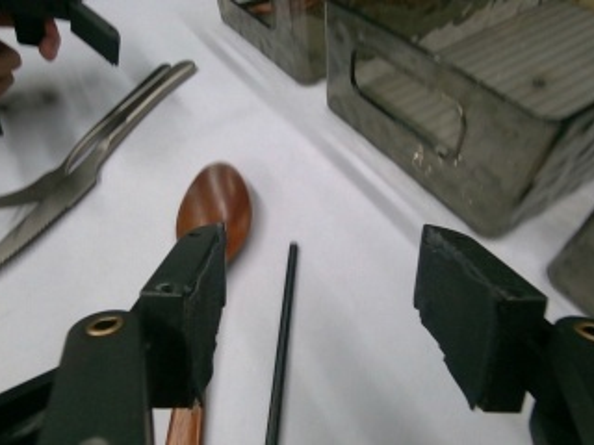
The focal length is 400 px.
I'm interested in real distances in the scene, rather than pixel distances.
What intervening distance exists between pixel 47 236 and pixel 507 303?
9.83 inches

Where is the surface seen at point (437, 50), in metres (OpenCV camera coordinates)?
(0.109, -0.135, 0.319)

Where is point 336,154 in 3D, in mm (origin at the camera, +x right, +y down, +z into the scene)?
(25, -43, 257)

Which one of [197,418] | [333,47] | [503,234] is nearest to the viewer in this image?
[197,418]

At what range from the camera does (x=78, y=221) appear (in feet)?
0.791

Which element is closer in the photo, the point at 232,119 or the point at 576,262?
the point at 576,262

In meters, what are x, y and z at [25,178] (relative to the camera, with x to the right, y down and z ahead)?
(-0.188, -0.030, 0.270)

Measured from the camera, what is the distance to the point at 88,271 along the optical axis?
218 millimetres

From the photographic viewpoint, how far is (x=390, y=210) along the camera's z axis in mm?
225

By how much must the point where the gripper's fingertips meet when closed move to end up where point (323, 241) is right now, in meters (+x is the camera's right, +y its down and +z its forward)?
(0.010, 0.004, 0.104)

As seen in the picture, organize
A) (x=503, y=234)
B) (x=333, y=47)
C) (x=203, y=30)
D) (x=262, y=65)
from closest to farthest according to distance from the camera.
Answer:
(x=503, y=234) → (x=333, y=47) → (x=262, y=65) → (x=203, y=30)

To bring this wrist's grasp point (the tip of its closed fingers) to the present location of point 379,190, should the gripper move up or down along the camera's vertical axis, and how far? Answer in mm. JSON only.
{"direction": "up", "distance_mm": 25}

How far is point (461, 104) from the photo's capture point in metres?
0.179

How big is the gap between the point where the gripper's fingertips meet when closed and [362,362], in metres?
0.086

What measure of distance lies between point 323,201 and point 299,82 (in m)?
0.119

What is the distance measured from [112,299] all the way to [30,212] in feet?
0.296

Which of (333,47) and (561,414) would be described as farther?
(333,47)

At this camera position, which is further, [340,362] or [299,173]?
[299,173]

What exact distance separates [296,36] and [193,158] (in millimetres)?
110

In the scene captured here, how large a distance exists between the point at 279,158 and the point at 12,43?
333mm

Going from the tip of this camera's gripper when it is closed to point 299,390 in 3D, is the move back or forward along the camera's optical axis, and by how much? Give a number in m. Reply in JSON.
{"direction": "forward", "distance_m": 0.058}

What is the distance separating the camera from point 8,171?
0.277 metres

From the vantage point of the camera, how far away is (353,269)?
0.670 feet

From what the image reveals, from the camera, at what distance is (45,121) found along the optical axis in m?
0.310

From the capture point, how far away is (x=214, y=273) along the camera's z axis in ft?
0.285

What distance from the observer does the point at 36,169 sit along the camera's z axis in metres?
0.274

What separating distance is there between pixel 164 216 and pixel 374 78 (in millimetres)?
180
